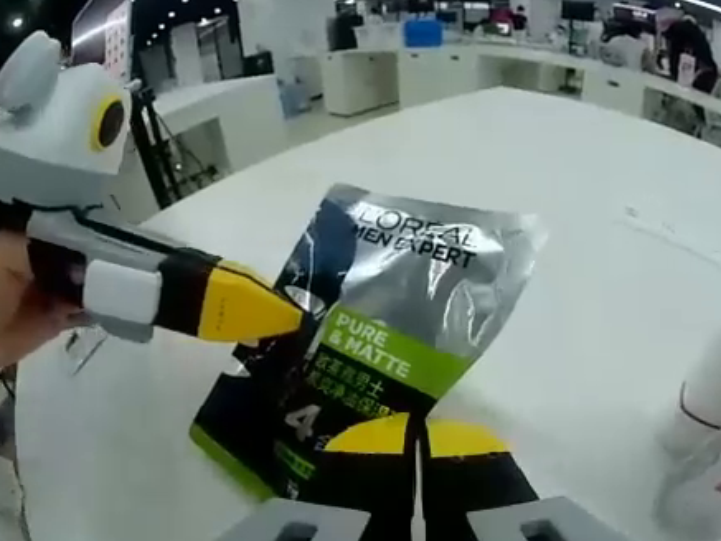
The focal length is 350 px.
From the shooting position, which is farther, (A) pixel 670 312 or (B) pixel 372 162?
(B) pixel 372 162

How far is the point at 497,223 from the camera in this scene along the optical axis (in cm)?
12.6

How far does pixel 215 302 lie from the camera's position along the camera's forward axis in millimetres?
128

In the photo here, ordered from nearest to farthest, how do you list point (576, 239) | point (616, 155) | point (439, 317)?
1. point (439, 317)
2. point (576, 239)
3. point (616, 155)

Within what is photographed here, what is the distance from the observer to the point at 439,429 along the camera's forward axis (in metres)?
0.100

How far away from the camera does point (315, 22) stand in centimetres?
367.3

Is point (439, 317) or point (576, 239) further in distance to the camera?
point (576, 239)

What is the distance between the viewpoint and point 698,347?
0.538 feet

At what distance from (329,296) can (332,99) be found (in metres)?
3.637

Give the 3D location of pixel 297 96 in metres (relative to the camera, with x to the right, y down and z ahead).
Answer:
(-0.837, -2.119, 3.889)

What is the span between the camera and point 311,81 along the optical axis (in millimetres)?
3804

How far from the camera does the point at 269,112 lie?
73.02 inches

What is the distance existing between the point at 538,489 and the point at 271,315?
15.3 cm

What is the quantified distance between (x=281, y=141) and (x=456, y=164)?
1802mm

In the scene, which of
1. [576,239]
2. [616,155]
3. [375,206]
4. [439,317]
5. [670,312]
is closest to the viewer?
[439,317]

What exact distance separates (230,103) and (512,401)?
195.8cm

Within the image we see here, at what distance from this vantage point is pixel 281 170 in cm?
47.6

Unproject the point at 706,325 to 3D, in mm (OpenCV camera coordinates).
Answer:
(276, 48, 175)

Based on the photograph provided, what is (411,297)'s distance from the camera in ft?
0.421

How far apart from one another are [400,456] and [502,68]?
2863 millimetres

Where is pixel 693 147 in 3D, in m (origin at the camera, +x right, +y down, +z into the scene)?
(0.704, -0.274, 0.458)

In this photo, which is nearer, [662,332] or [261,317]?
[261,317]

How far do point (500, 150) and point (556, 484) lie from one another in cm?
44.5
